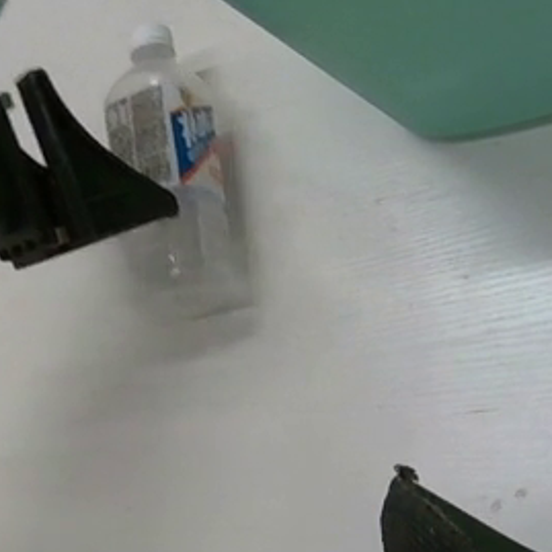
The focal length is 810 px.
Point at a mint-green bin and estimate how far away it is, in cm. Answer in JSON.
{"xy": [477, 15], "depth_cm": 33.1}
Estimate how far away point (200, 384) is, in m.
0.589
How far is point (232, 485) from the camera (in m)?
0.569
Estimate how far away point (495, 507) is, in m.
0.465
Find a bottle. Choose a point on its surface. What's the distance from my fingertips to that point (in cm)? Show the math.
Where the fingertips would meet: at (140, 487), depth ≈ 14.9 cm
Bottle: at (185, 257), depth ≈ 55.2 cm
Ahead = object depth - fingertip depth = 55.2 - 14.9 = 40.3 cm
Right of the fingertips ≈ 1.4 cm
Down from the fingertips ≈ -11.3 cm
Distance = √(ahead² + right² + down²) = √(40.3² + 1.4² + (-11.3)²) = 41.9 cm
